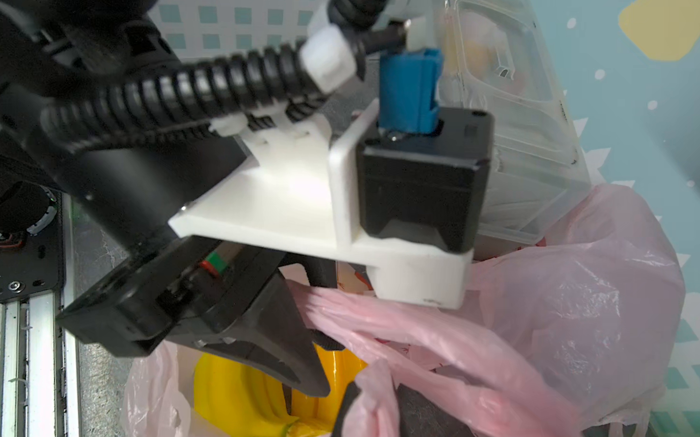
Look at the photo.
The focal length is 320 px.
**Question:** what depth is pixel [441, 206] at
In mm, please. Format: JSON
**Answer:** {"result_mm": 81}

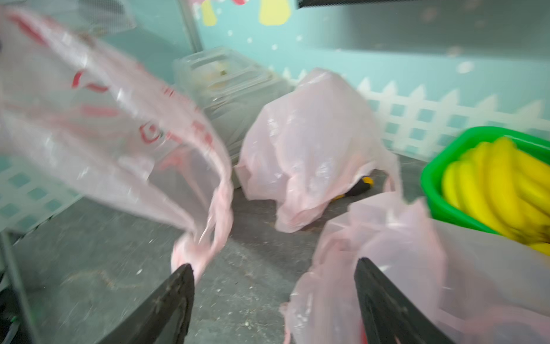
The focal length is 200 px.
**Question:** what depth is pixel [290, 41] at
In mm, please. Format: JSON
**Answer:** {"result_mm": 580}

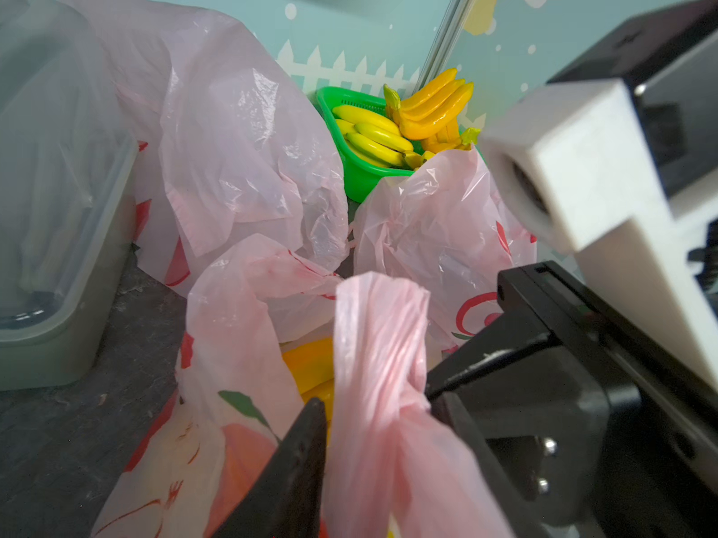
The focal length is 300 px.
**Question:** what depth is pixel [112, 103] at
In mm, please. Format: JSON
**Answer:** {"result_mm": 274}

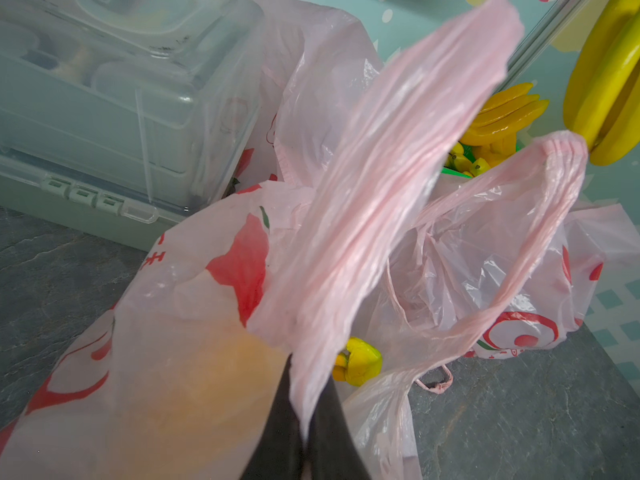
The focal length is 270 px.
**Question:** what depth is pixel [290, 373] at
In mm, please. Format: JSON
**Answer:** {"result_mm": 75}

